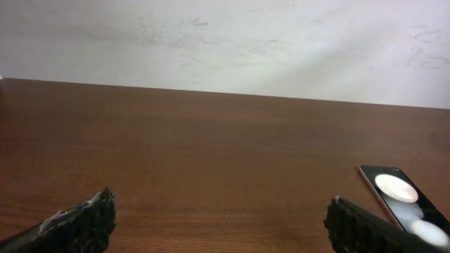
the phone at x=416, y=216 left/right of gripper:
Right
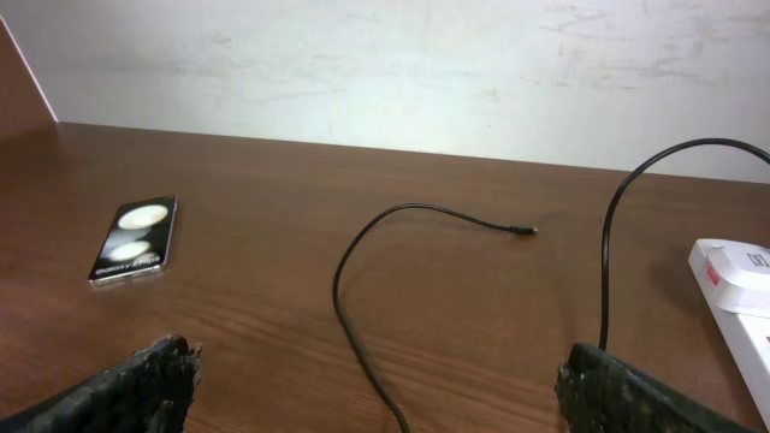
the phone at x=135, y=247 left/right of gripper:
Left
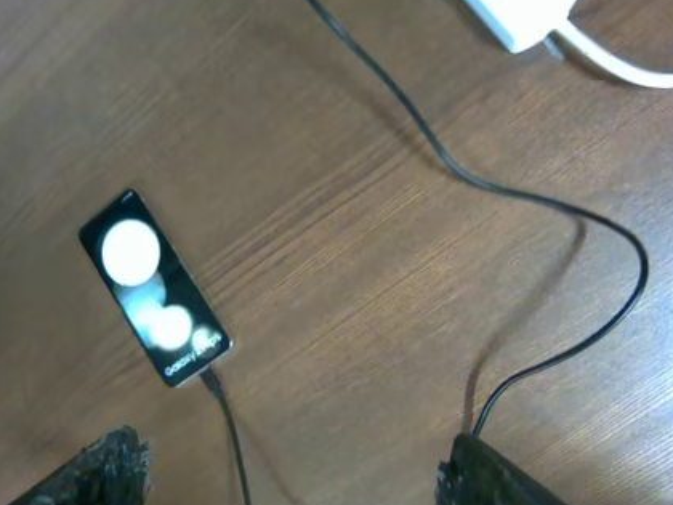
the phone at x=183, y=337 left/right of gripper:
Left
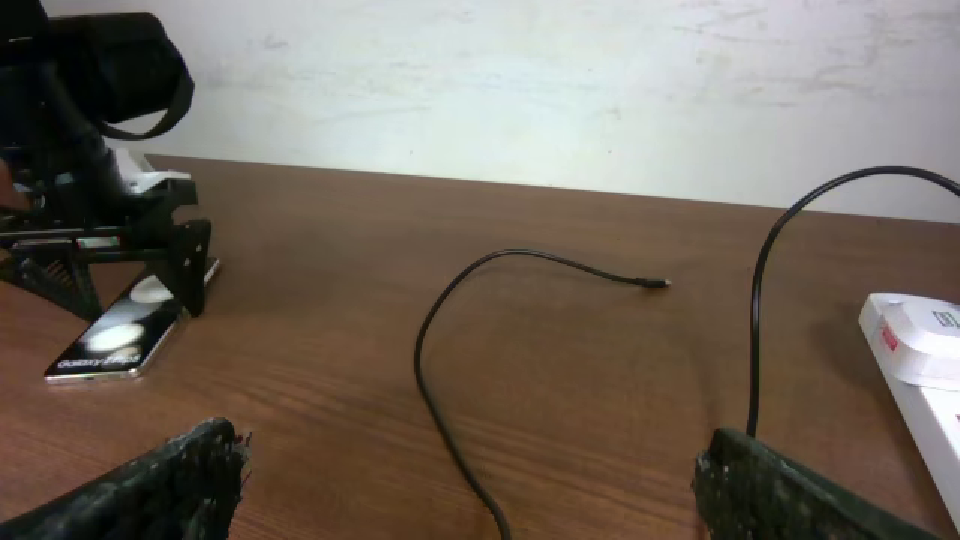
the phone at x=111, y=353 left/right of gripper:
Left
